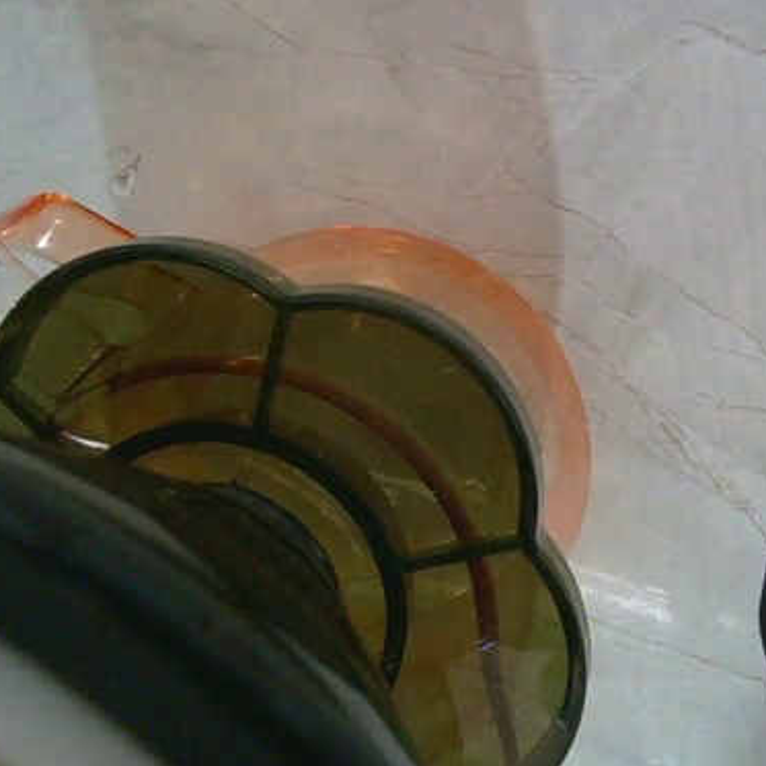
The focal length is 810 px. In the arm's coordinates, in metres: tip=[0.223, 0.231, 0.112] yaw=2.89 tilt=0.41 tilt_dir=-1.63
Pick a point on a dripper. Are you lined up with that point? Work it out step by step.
Dripper: at (341, 403)
Going straight down, the gripper lands at: (490, 555)
Gap right in the picture ≈ -0.019 m
Gap up in the picture ≈ 0.020 m
Picture right, in the arm's axes = (cos(yaw), sin(yaw)) = (cos(2.89), sin(2.89)) = (-0.969, 0.249)
Picture up, in the arm's axes = (-sin(yaw), cos(yaw)) = (-0.249, -0.969)
Move = gap right * picture right + gap up * picture up = -0.019 * (-0.969, 0.249) + 0.020 * (-0.249, -0.969) = (0.013, -0.024) m
New position = tip + move = (0.223, 0.231) + (0.013, -0.024) = (0.236, 0.207) m
Length of the move = sqrt(0.013^2 + (-0.024)^2) = 0.027 m
Lined up (within 0.02 m)? 0.027 >= 0.02, so no
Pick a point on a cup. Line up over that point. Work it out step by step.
Cup: at (514, 327)
Going straight down, the gripper lands at: (490, 555)
Gap right in the picture ≈ -0.001 m
Gap up in the picture ≈ 0.018 m
Picture right, in the arm's axes = (cos(yaw), sin(yaw)) = (cos(2.89), sin(2.89)) = (-0.969, 0.249)
Picture up, in the arm's axes = (-sin(yaw), cos(yaw)) = (-0.249, -0.969)
Move = gap right * picture right + gap up * picture up = -0.001 * (-0.969, 0.249) + 0.018 * (-0.249, -0.969) = (-0.004, -0.018) m
New position = tip + move = (0.223, 0.231) + (-0.004, -0.018) = (0.219, 0.213) m
Length of the move = sqrt((-0.004)^2 + (-0.018)^2) = 0.018 m
Lined up before the move (within 0.02 m)? 0.018 < 0.02, so yes
